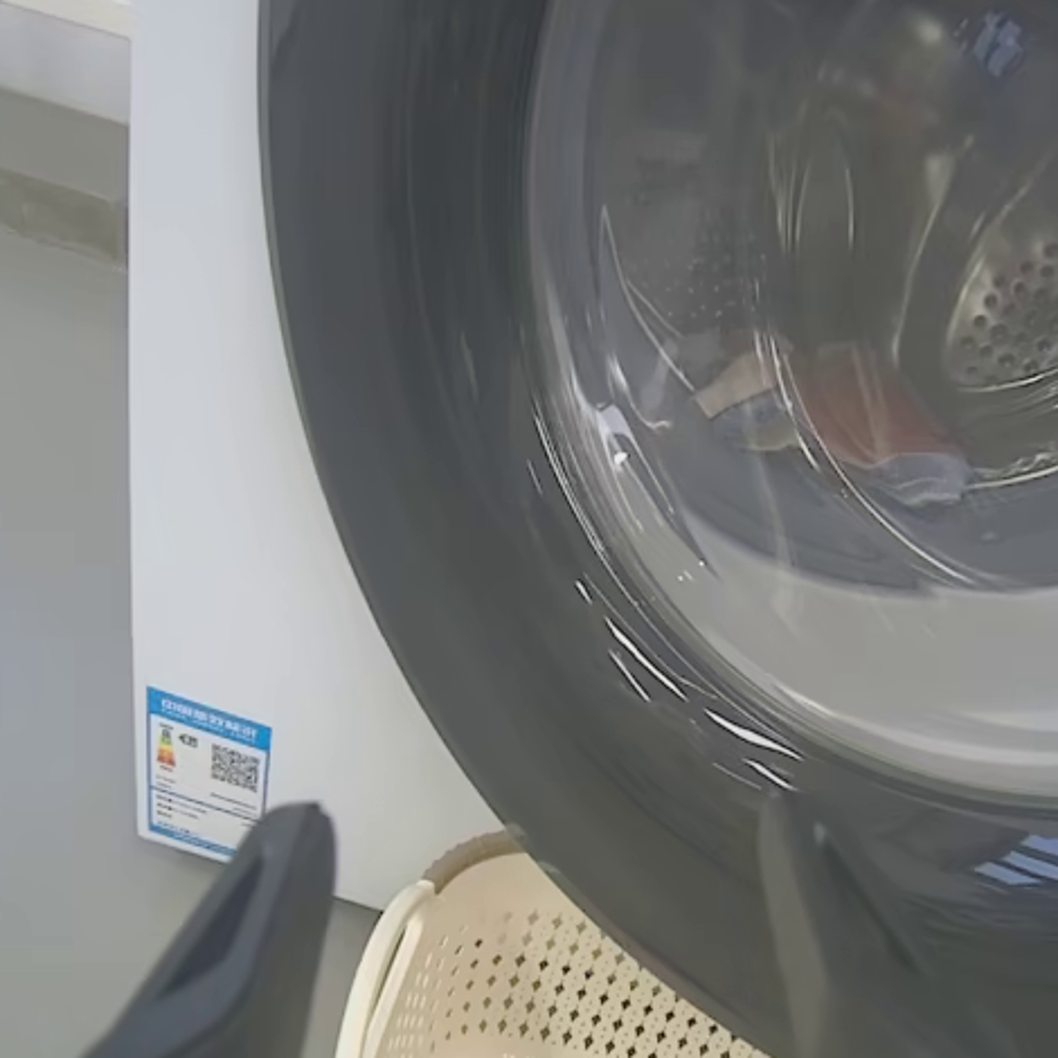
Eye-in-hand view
Q: What's the minimum gripper opening that fits around the small blue label at (203, 748)? No need to be exact.
A: 7 centimetres
